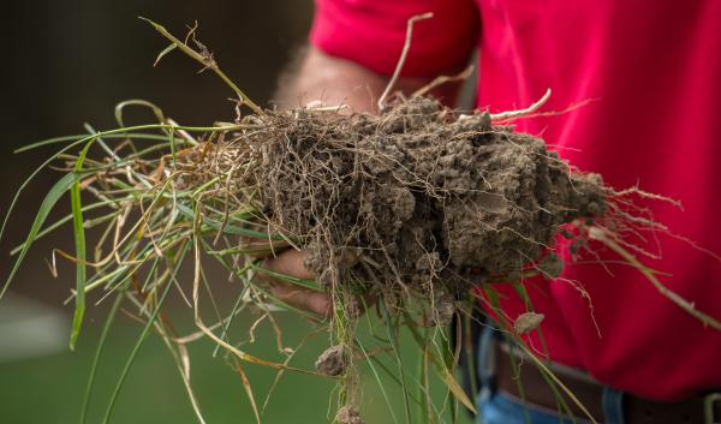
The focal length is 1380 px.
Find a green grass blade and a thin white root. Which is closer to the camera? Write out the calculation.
Green grass blade: pixel (79, 248), depth ≈ 69.4 cm
Thin white root: pixel (401, 57), depth ≈ 82.5 cm
Compare the depths: 69.4 < 82.5
Answer: green grass blade
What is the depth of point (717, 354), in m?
0.783
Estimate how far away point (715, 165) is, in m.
0.764
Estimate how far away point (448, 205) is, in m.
0.682
